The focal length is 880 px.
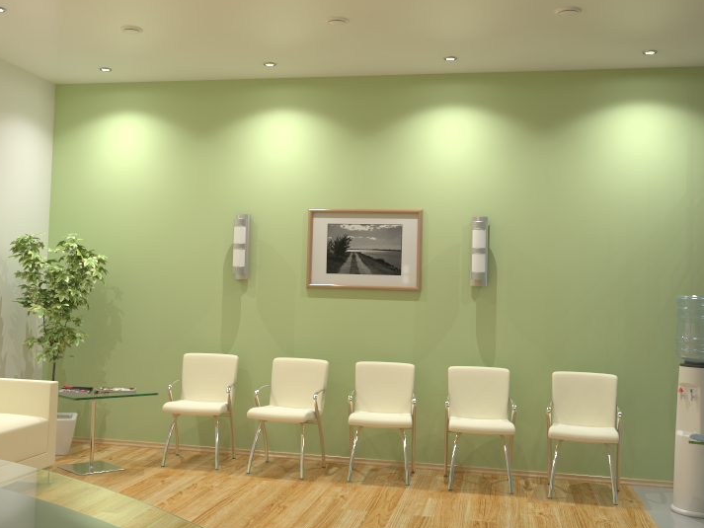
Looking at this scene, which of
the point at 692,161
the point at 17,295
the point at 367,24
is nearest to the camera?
the point at 367,24

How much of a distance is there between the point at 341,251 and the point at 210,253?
119 centimetres

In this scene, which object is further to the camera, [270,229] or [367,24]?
[270,229]

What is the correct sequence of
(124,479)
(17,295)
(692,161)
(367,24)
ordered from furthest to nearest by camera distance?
(17,295) > (692,161) > (124,479) > (367,24)

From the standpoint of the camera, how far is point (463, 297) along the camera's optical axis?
7.42 metres

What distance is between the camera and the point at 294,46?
6757 millimetres

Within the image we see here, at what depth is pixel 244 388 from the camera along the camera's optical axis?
7720 mm

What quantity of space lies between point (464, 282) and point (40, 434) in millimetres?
3559

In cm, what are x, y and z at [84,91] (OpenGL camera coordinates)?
(-253, 163, -810)

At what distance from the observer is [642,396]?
23.4 ft

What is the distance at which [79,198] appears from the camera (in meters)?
8.07

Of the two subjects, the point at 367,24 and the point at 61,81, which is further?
the point at 61,81

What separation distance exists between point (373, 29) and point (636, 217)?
2671mm

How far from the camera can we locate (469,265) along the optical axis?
7.42 meters

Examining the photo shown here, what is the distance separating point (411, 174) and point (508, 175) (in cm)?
81

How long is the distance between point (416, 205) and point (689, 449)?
9.28 feet

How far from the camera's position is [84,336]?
8.01 metres

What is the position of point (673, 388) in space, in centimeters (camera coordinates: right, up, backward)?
(254, -98, -710)

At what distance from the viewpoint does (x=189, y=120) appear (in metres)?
7.90

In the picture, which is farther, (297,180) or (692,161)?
(297,180)

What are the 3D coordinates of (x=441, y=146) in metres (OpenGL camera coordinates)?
(0.76, 1.00, -7.49)

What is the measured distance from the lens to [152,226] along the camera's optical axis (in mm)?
7933

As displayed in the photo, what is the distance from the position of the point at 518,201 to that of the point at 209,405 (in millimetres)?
3052
